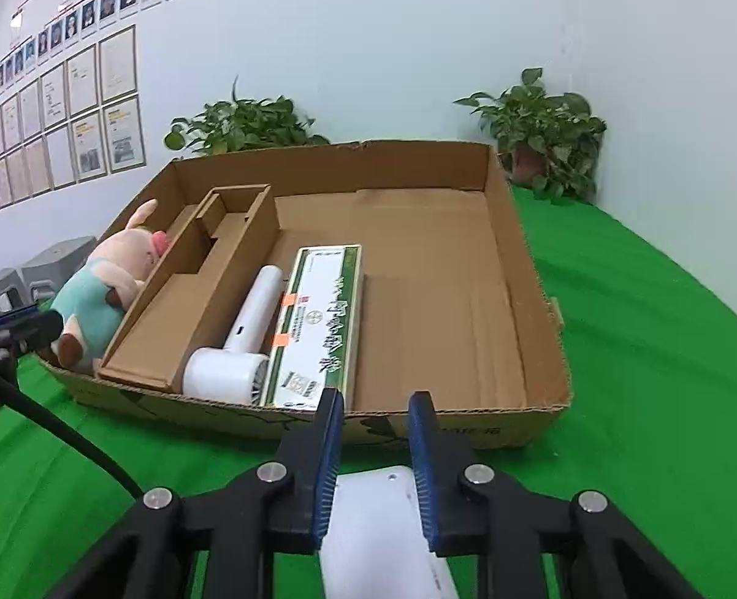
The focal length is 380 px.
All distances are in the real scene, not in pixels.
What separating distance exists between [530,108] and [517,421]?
104.6 centimetres

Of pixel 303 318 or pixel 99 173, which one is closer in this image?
pixel 303 318

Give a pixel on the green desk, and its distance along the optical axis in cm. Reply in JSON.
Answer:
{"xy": [679, 368], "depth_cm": 30.1}

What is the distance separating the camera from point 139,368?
245 mm

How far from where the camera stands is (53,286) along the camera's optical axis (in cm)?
111.8

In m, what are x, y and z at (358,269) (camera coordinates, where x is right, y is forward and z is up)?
(-0.009, 0.329, 0.026)

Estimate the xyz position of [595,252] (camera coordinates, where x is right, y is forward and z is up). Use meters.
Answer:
(0.389, 0.558, 0.081)

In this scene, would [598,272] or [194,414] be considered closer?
[194,414]

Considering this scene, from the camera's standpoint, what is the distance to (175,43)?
1097 millimetres

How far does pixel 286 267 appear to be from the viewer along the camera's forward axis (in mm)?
398

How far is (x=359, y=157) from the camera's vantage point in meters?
0.465

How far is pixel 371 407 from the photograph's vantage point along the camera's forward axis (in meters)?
0.278

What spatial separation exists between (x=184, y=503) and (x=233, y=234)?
14.77 inches

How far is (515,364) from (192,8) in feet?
5.326

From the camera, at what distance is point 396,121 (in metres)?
1.196

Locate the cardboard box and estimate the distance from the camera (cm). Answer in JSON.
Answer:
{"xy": [531, 306], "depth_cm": 28.8}

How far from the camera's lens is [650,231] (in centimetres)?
67.8

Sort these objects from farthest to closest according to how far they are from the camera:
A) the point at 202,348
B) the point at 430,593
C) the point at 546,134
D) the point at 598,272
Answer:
the point at 546,134 > the point at 598,272 > the point at 202,348 > the point at 430,593

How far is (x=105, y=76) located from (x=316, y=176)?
1.545m
